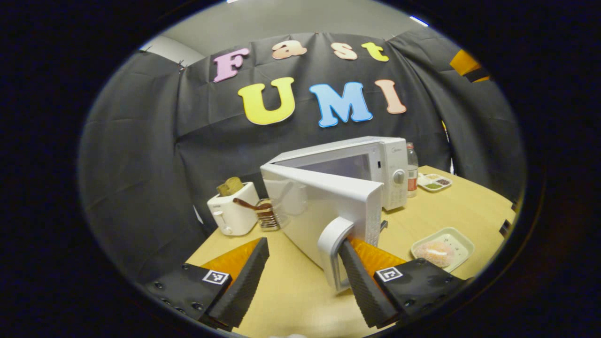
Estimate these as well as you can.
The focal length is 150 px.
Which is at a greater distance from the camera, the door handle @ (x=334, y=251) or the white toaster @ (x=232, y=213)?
The white toaster
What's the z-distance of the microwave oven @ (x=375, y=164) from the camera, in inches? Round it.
17in
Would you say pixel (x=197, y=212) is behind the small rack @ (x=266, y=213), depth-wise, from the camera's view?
Yes
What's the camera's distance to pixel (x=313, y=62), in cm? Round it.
76cm
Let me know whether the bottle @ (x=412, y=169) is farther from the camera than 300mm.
Yes
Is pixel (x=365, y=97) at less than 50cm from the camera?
No
